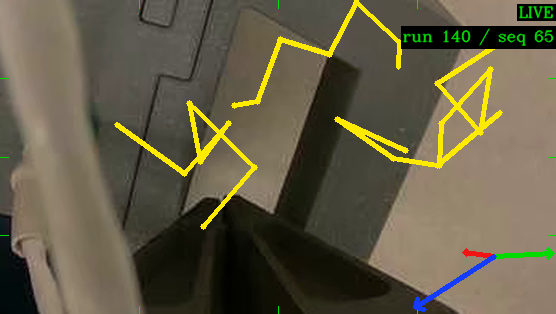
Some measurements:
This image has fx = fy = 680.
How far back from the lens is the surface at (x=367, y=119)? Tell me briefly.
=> Somewhere near 124 mm.
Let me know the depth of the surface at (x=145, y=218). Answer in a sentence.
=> The surface at (x=145, y=218) sits about 131 mm away.
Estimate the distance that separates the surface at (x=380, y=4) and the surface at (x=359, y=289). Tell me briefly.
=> About 47 mm, straight-line.
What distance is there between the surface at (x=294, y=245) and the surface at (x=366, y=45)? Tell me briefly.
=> approx 36 mm
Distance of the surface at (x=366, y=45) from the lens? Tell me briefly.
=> About 117 mm.
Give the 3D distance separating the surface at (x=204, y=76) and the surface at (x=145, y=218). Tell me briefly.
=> 32 mm
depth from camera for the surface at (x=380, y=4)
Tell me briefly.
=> Roughly 114 mm.
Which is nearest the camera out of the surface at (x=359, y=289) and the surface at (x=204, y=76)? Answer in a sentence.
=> It's the surface at (x=359, y=289).
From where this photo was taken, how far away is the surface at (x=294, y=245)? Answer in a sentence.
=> The camera is 111 mm from the surface at (x=294, y=245).
